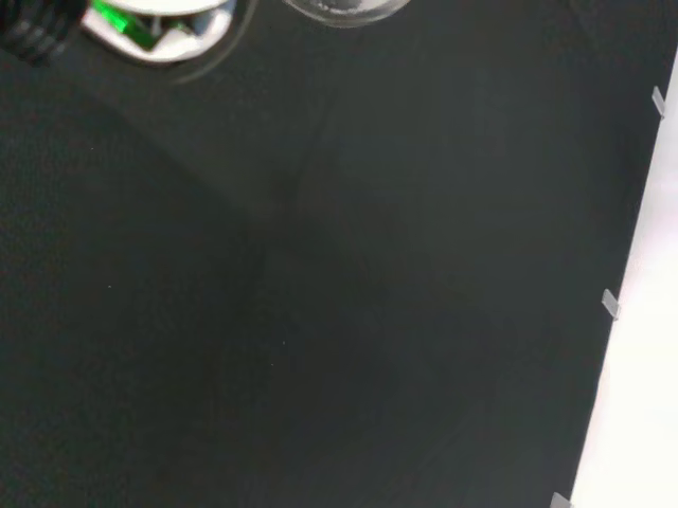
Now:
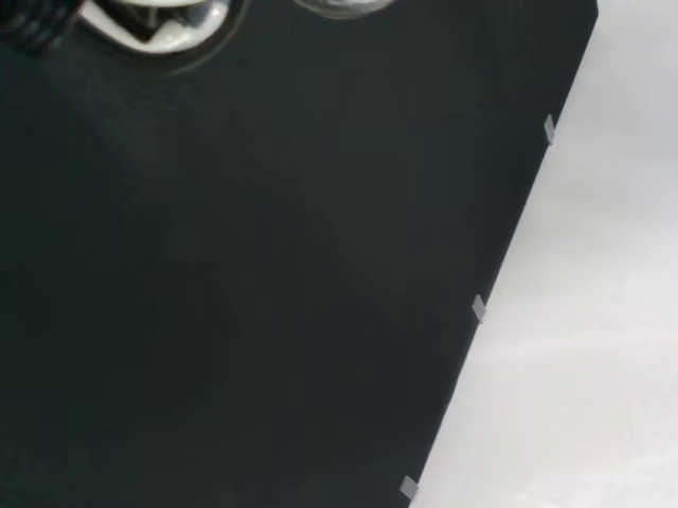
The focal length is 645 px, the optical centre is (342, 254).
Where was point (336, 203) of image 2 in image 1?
[431, 209]
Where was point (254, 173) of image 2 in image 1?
[340, 188]
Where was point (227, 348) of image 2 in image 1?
[337, 370]
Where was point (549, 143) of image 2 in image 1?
[661, 117]
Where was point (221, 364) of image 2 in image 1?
[334, 386]
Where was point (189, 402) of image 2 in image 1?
[306, 428]
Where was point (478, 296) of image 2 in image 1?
[607, 291]
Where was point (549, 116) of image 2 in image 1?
[656, 89]
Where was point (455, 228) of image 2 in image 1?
[567, 219]
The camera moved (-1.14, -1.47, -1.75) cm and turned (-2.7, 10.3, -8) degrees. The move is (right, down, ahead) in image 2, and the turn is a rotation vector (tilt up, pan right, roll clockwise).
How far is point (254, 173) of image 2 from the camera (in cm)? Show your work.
In image 1: (340, 188)
Lens distortion: small
Without the rotation = (340, 188) rotated by (2.7, -10.3, 8) degrees = (234, 148)
Shift in y = 148 − 173 = -25 px
Pixels from centre = 148 − 254 = -106 px
Depth = (focal length × move down − pixels from centre × move ahead) ÷ shift = (645 × (-1.47) − (-106) × (-1.75)) ÷ (-25) = (-948.15 − 185.5) ÷ (-25) = -1133.65 ÷ (-25) = 45.3 cm
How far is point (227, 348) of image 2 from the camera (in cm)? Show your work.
In image 1: (337, 370)
Lens distortion: small
Without the rotation = (337, 370) rotated by (2.7, -10.3, 8) degrees = (206, 331)
Shift in x = 206 − 227 = -21 px
Pixels from centre = 206 − 342 = -136 px
Depth = (focal length × move right − pixels from centre × move ahead) ÷ shift = (645 × (-1.14) − (-136) × (-1.75)) ÷ (-21) = (-735.3 − 238) ÷ (-21) = -973.3 ÷ (-21) = 46.3 cm
